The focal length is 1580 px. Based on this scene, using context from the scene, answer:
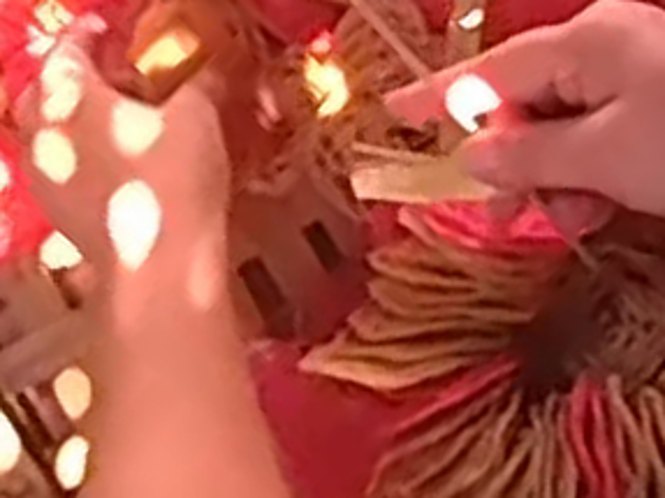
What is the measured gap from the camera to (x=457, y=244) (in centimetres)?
57.4

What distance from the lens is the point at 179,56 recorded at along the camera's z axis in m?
0.628

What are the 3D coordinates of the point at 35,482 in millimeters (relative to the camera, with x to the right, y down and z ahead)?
(-118, 95, 657)

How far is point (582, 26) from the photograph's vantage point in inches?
19.01

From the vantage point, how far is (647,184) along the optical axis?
1.570 feet

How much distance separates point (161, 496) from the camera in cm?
44.8

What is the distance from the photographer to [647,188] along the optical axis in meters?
0.479

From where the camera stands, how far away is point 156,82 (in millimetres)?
622

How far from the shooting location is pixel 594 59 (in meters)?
0.479

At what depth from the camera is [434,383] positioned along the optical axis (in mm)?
566
